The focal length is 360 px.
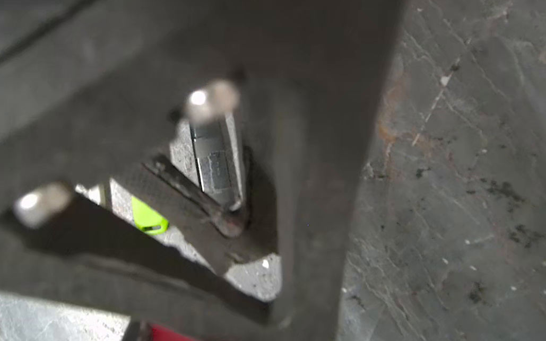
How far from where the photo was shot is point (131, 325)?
0.088 m

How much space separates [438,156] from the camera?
206 millimetres

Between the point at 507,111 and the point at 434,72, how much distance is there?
0.122 feet

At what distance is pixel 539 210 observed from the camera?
0.208 m

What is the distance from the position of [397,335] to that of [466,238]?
5.5 centimetres

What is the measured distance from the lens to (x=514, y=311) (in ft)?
0.670

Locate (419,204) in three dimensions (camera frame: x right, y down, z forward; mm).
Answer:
(69, 14, 203)

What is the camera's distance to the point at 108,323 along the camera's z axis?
0.612 feet

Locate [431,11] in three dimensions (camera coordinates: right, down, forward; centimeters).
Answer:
(8.2, -8.1, 21.0)

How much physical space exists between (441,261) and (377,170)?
4.8cm

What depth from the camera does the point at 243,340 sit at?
0.242ft

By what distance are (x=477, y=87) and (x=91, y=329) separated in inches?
9.25

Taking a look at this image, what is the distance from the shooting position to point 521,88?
211mm

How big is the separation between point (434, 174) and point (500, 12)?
8.8cm

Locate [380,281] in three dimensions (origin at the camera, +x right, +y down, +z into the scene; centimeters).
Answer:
(4.9, 4.9, 20.0)

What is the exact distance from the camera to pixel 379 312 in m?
0.199

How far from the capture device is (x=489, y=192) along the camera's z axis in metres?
0.207

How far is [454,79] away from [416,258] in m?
0.088
